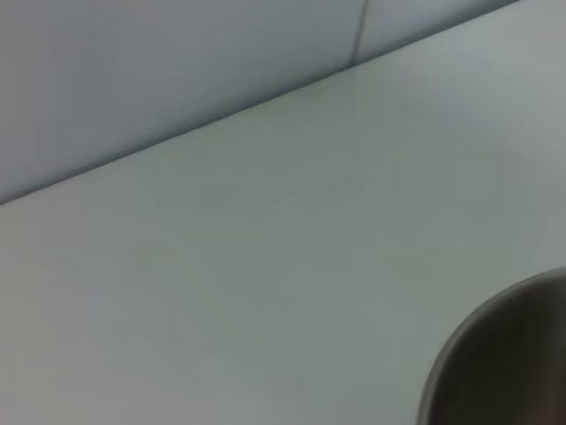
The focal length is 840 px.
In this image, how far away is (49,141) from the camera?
42.1 cm

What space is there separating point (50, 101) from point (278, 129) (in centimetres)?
14.7

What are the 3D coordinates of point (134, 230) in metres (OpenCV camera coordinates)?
(-0.073, 0.009, 0.411)

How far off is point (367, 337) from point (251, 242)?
79mm

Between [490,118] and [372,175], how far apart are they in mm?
118

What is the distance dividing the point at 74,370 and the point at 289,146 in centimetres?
20.8

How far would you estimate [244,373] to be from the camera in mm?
345

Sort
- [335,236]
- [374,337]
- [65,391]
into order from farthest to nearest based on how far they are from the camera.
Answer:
[335,236] > [374,337] > [65,391]

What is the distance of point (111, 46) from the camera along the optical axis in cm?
41.4

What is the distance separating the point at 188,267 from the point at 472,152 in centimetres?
20.8

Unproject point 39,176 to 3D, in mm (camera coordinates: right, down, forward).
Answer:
(-125, -18, 430)

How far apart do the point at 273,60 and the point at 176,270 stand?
183mm

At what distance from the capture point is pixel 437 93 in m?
0.570

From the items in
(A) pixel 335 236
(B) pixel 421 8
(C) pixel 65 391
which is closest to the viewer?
(C) pixel 65 391

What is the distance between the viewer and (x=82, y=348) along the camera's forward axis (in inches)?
13.56

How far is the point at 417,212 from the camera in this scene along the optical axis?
1.493ft

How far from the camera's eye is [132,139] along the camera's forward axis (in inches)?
18.21

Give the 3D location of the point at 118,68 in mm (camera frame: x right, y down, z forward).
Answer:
(-83, -73, 425)

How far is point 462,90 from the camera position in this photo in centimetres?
57.9

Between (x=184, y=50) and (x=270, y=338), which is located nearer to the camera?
(x=270, y=338)

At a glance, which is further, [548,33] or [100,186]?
[548,33]

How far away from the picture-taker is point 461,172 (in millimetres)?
494

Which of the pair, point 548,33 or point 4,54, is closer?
point 4,54
